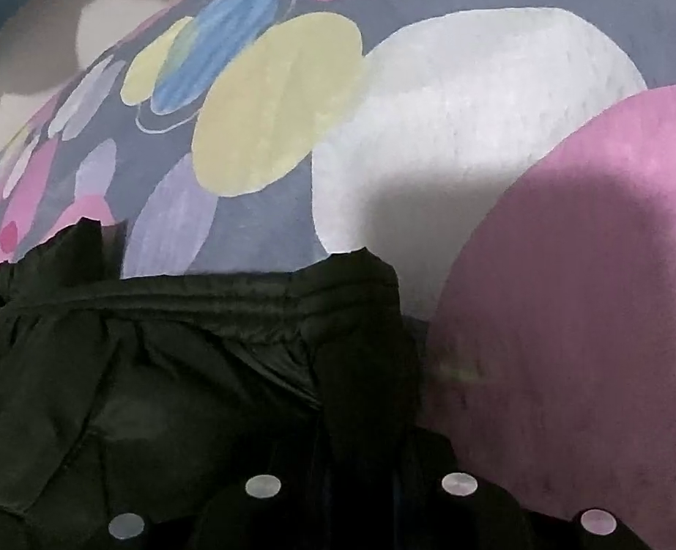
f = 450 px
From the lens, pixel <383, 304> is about 113 mm away.
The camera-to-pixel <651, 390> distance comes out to 78 mm.
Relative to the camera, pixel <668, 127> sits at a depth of 94 mm.
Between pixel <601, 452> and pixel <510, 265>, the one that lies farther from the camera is pixel <510, 265>.
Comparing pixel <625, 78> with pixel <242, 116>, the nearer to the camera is pixel <625, 78>.
